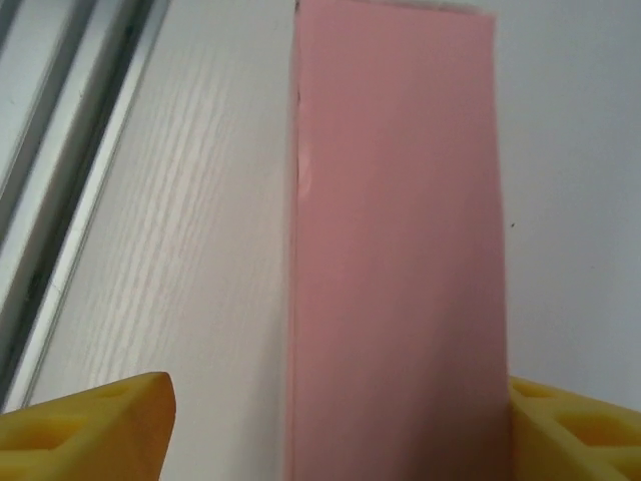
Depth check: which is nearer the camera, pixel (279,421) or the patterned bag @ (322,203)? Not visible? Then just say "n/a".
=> n/a
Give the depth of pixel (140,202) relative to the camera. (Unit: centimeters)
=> ~16.3 cm
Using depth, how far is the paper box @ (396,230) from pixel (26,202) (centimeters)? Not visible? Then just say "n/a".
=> ~16.0 cm
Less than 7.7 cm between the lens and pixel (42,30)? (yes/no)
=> No
